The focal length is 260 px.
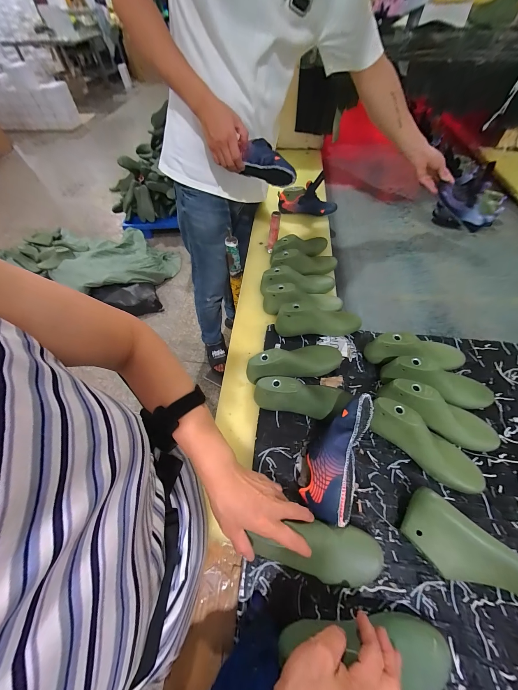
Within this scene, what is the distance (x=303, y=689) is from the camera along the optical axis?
0.239 meters

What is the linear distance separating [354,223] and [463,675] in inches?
47.18

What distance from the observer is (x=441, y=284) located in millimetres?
809

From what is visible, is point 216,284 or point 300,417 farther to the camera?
point 216,284

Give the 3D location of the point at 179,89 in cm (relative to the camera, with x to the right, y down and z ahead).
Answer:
(-19.5, -63.2, 62.7)

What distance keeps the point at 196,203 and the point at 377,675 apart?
97.5 centimetres

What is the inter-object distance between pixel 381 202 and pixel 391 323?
69.0 cm

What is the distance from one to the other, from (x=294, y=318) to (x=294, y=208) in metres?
0.584

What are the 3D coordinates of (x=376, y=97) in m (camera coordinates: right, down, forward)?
(0.401, -0.846, 0.868)

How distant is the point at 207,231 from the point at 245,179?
0.652 ft

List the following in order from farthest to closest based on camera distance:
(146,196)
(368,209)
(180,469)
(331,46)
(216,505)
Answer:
(146,196) → (368,209) → (331,46) → (180,469) → (216,505)

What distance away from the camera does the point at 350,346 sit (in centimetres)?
59.9

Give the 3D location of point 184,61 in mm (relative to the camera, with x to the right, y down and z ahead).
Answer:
(-170, -653, 584)

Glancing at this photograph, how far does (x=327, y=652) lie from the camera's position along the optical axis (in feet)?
0.830

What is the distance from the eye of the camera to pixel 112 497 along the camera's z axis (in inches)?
7.13

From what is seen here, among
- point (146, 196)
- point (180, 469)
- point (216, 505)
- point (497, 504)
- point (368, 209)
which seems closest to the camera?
point (216, 505)

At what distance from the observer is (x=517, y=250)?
0.920m

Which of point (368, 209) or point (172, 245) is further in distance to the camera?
point (172, 245)

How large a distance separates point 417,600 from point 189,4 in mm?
1124

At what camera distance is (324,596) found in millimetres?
359

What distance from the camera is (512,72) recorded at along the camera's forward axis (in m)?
1.202

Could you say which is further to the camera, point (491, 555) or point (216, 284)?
point (216, 284)

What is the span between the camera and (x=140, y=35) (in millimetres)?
592
